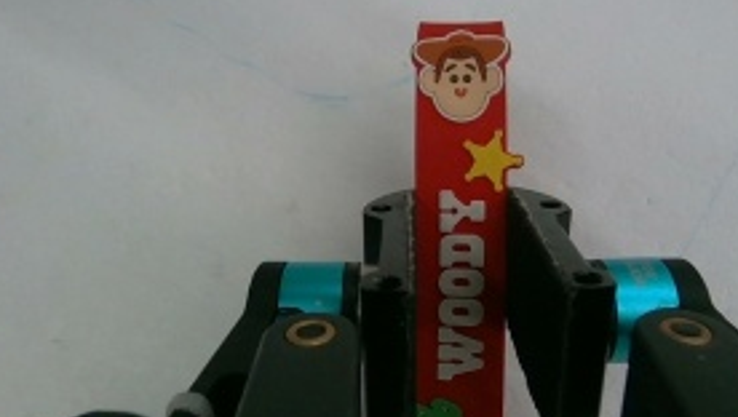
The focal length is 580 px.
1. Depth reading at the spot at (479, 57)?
From the viewpoint of this photo, the spot at (479, 57) is 9.6 centimeters away.
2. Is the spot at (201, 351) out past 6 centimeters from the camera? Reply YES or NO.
YES
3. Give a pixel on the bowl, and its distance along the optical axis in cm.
The camera can't see the bowl from here.
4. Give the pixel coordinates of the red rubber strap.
(458, 167)
